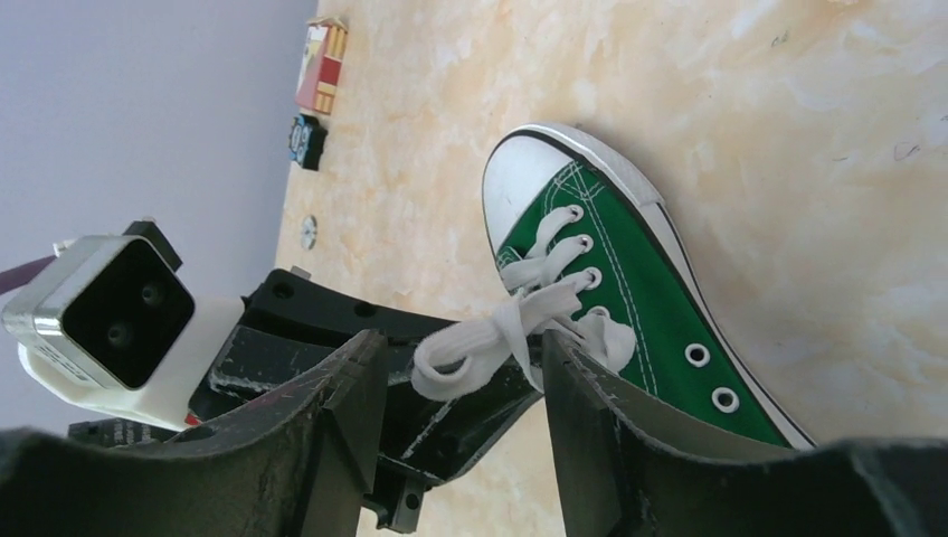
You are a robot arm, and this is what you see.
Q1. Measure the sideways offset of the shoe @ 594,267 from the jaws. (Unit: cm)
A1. My estimate is 5.2 centimeters right.

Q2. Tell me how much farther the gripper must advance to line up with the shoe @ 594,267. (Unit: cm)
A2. 4.6 centimeters in the pointing direction.

